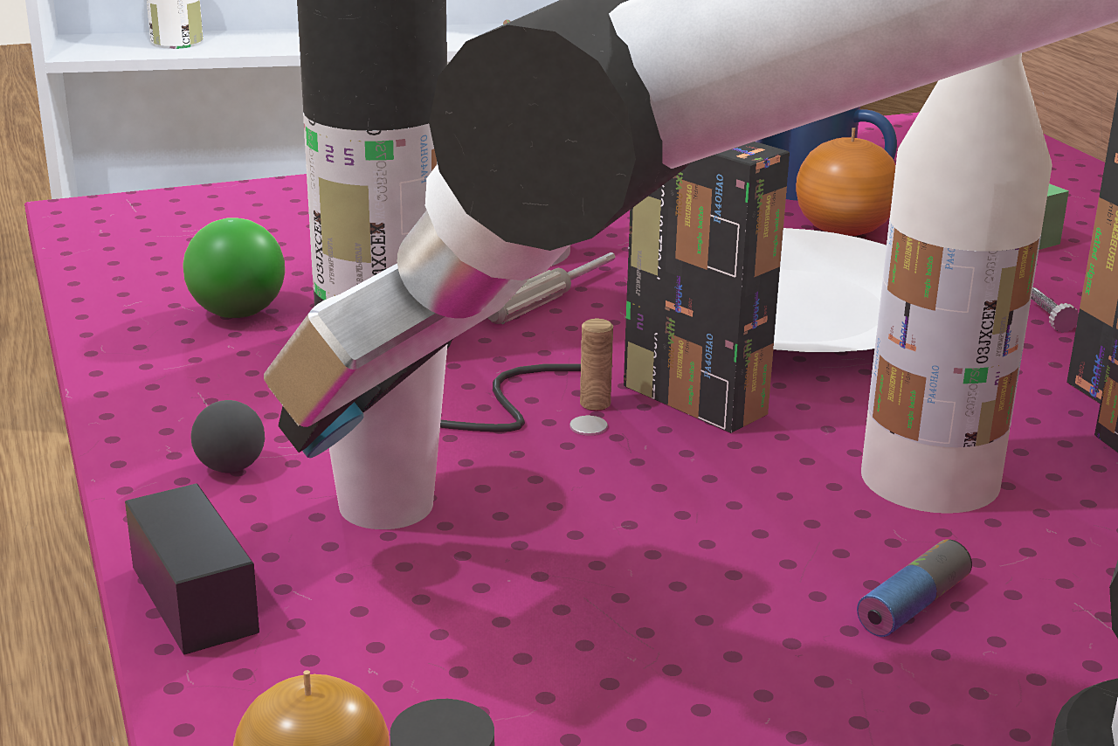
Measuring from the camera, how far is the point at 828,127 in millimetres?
1255

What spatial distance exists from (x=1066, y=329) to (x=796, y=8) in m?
0.620

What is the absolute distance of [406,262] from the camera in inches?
24.68

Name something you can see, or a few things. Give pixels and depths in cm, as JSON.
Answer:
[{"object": "box", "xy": [192, 568], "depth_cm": 70.6}, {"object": "screwdriver", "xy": [544, 290], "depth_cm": 106.9}]

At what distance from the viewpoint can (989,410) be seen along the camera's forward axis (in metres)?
0.814

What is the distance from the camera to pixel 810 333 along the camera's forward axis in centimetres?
103.5

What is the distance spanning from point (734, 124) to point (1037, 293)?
0.619m

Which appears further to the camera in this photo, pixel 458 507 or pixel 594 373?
pixel 594 373

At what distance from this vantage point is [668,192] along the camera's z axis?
891mm

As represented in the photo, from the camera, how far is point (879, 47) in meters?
0.494

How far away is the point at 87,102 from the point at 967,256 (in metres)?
2.132

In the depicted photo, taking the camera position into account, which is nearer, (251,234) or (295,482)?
(295,482)

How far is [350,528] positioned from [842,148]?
545 mm

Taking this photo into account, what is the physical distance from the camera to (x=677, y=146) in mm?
532

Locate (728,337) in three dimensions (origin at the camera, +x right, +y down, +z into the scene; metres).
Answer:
(0.097, -0.020, 0.892)

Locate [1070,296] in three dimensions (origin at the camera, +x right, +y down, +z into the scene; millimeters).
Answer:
(362, -54, 1108)

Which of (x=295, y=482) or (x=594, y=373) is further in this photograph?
(x=594, y=373)

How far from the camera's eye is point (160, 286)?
1.100 m
